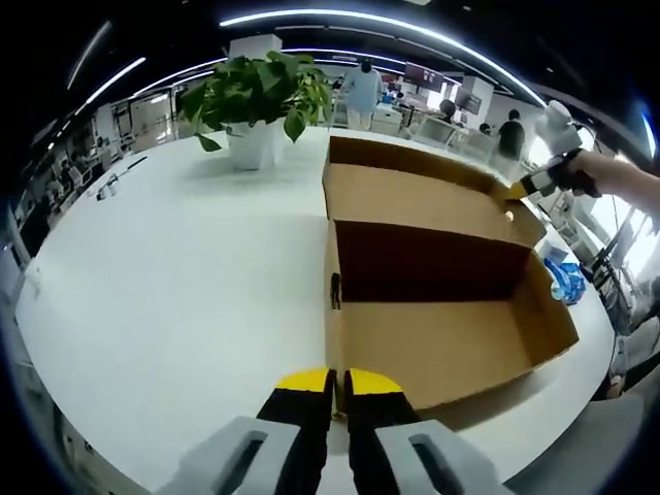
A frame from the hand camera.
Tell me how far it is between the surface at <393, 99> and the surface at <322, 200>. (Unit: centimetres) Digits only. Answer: 508.2
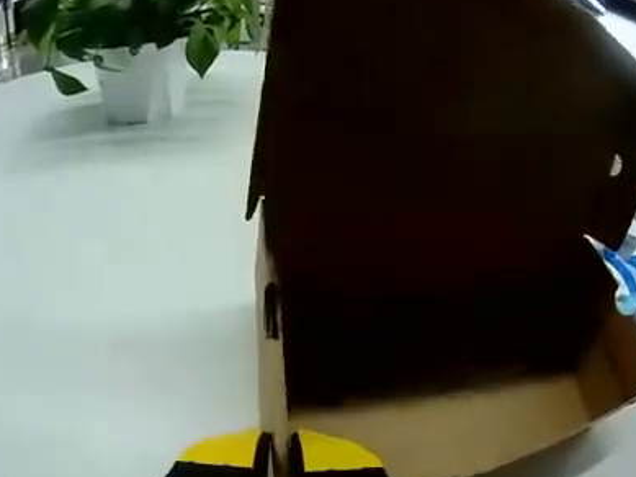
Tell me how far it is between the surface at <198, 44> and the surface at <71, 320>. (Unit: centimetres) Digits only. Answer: 32.8
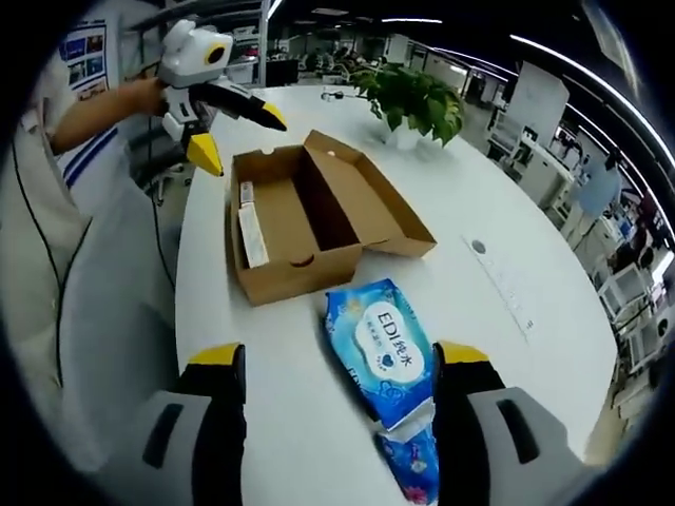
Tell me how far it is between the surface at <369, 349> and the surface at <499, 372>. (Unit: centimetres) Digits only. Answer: 24.9
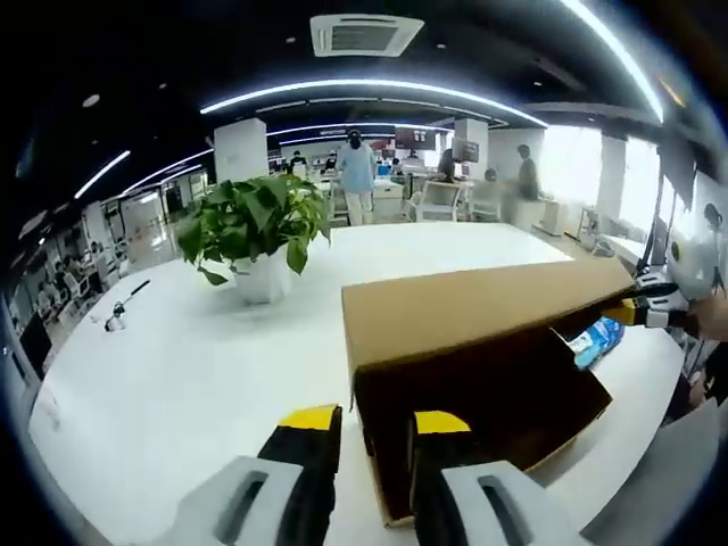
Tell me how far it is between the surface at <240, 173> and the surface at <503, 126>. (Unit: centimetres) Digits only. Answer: 622.6
